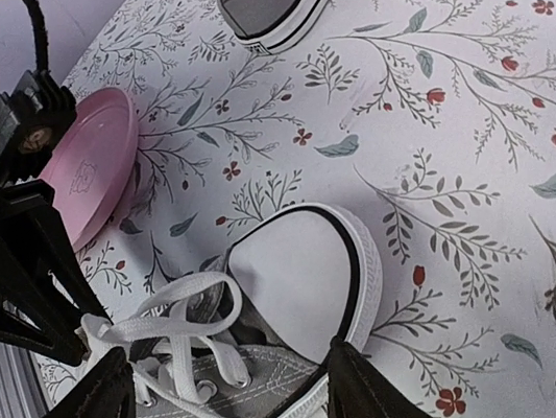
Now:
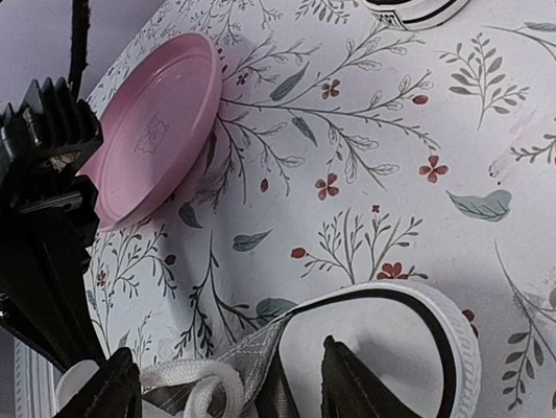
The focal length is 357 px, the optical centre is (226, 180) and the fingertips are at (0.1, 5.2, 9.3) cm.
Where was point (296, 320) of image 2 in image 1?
[236, 248]
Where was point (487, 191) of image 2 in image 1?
[341, 139]
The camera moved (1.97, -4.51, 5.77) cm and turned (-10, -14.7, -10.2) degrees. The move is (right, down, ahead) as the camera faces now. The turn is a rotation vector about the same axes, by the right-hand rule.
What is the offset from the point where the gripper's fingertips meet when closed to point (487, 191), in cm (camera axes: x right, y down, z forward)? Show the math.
Same point in image 1: (341, 139)
Lens distortion: significant, but it mostly cancels in the depth
Corrected for the turn = (341, 139) rotated by (10, 14.7, 10.2) degrees = (473, 98)
Shift in y = 98 − 191 = -93 px
Pixels from centre = 98 − 180 = -82 px
Depth = (focal length × move down − pixels from centre × move ahead) / shift = (357 × (-4.51) − (-82) × 5.77) / (-93) = (-1610.07 − (-473.14)) / (-93) = -1136.93 / (-93) = 12.2 cm
Right of the camera ≈ 11.0 cm
Down from the camera ≈ 0.5 cm
Offset = (right, down, depth) − fingertips = (11.0, 0.5, 12.2) − (0.1, 5.2, 9.3) = (10.9, -4.7, 2.9) cm
If I closed now, would that point be between the fingertips? no
